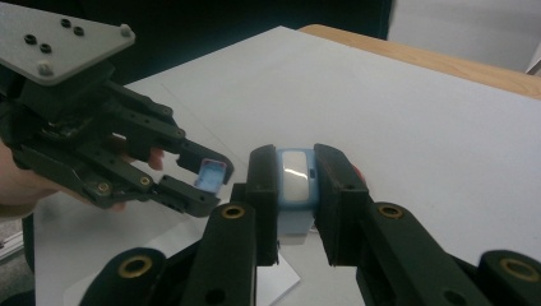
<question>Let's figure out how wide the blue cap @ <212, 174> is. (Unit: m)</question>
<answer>0.017 metres</answer>
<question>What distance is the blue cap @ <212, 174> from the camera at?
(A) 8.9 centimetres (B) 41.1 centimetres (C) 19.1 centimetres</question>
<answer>(C)</answer>
